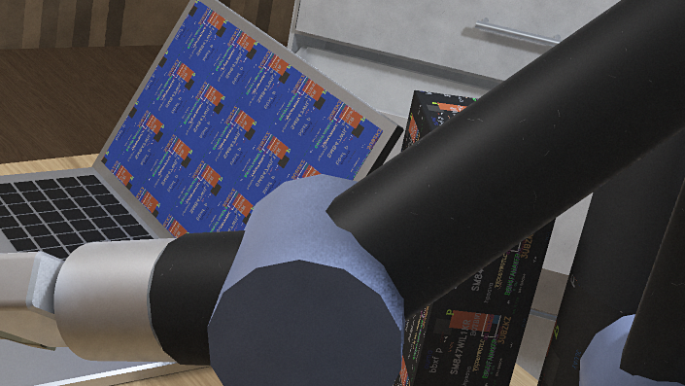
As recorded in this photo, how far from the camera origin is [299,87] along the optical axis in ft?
3.150

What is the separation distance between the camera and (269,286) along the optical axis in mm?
515

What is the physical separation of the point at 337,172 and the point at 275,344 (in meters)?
0.386

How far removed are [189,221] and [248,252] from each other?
464 mm

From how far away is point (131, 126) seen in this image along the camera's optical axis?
3.584 ft

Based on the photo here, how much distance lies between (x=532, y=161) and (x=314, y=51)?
1380 millimetres

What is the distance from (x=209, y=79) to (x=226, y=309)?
0.541m

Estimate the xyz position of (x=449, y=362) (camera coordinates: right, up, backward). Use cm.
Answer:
(6.5, -10.3, -77.6)

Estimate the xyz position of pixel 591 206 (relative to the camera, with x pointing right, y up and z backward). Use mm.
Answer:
(147, -8, -751)

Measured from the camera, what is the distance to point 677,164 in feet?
2.300

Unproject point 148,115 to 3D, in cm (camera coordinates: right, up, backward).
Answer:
(-16.7, 6.7, -108.2)

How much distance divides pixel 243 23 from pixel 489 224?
0.536m

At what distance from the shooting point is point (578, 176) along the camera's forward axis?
1.788ft

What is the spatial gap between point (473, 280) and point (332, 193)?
0.205 meters

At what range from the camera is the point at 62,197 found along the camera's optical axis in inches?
41.28

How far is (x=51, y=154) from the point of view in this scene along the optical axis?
114.11 inches

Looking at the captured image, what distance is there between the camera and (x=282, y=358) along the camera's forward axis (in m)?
0.528

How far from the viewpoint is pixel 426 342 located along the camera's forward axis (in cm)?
76.9
